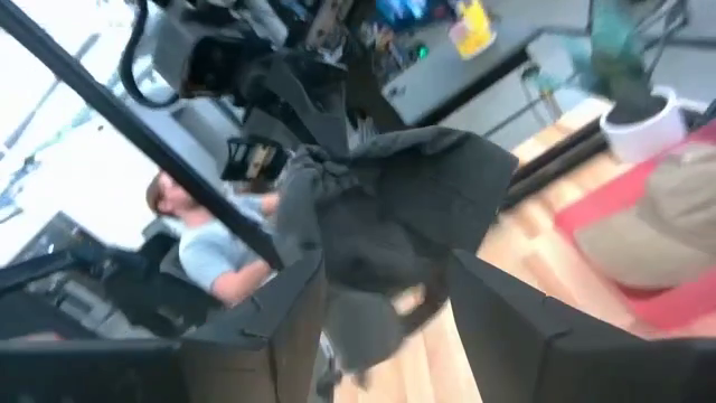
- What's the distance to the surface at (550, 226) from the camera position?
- The camera is 60.5 cm from the surface at (550, 226).
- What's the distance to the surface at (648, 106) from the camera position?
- The camera is 54.2 cm from the surface at (648, 106).
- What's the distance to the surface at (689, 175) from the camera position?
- The camera is 39.8 cm from the surface at (689, 175).
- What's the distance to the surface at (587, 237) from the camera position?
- The camera is 46.2 cm from the surface at (587, 237).
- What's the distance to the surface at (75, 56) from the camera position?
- The camera is 59.0 cm from the surface at (75, 56).
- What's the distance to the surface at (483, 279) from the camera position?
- The camera is 8.4 cm from the surface at (483, 279).
